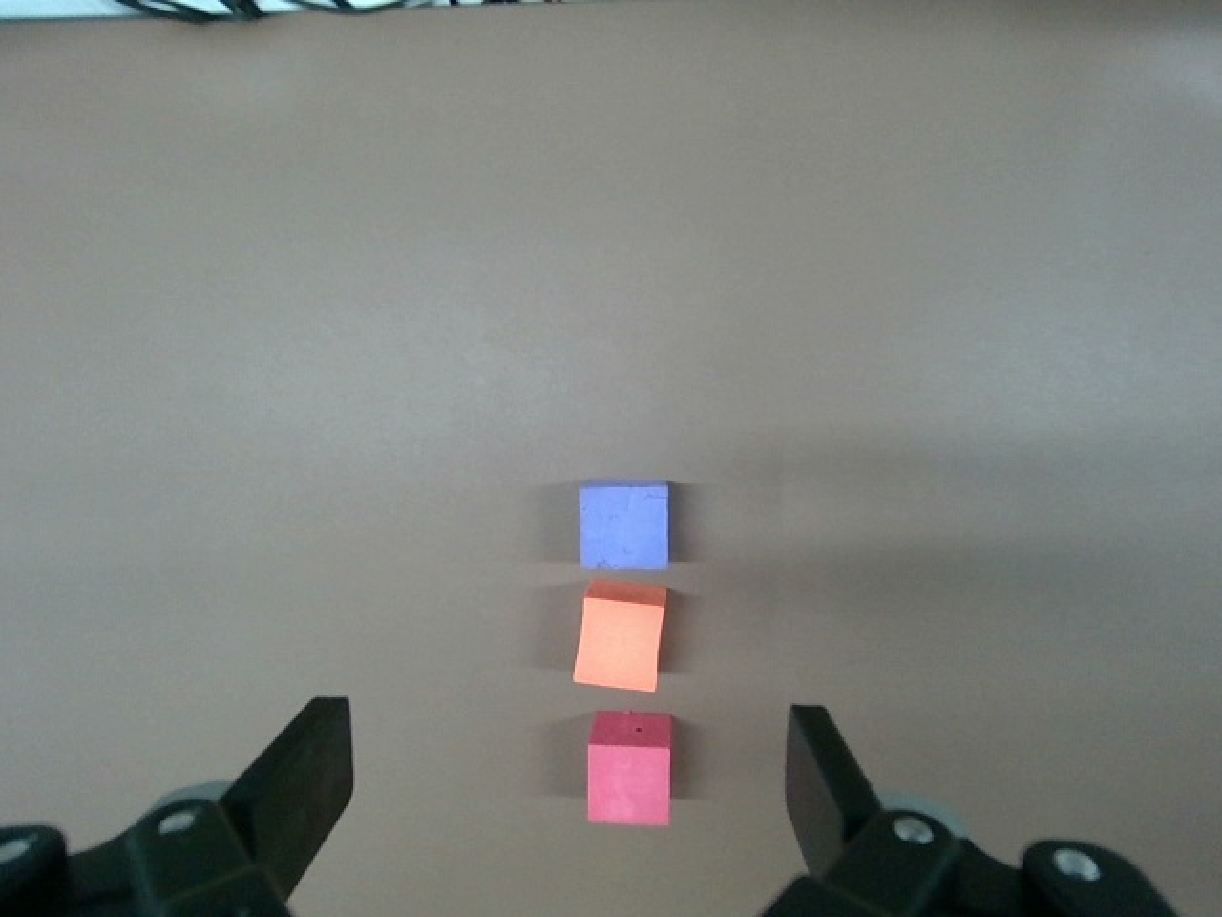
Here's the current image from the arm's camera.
### Am I right that the purple-blue cube at (625, 514) is wider than 90 millimeters? Return a boolean.
false

### Report the point-to-point distance between the orange block at (621, 612) and the purple-blue cube at (625, 514). (in millimetres) A rough figure will do. Digits only.
70

### What's the minimum gripper opening that fits around the pinkish-red cube at (631, 744)? (in millimetres) A rough figure will do. Digits only.
58

